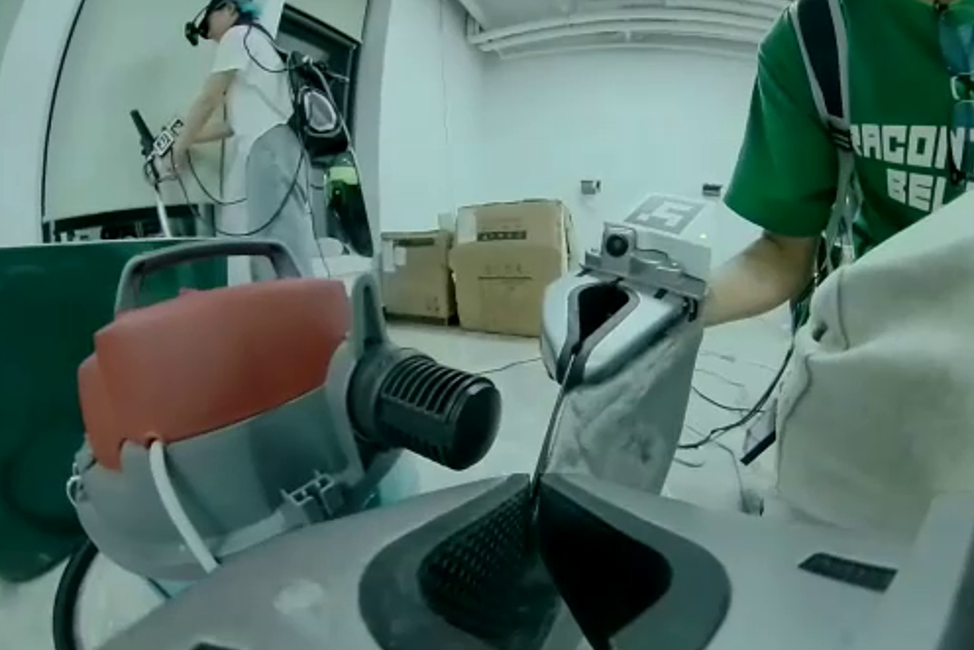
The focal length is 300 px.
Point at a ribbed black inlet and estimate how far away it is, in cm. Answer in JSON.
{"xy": [429, 407], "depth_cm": 13.5}
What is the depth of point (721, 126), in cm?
210.9
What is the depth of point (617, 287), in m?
0.21
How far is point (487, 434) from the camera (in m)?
0.15
